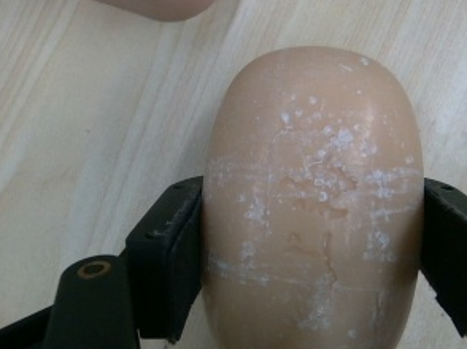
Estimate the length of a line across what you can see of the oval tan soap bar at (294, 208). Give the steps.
Real size: about 5.1 cm
Edges: (204, 208), (421, 208)
Apparent size = 421 - 204 = 217 px
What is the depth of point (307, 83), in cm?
7.6
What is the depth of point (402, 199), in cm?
7.7
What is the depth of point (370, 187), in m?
0.073
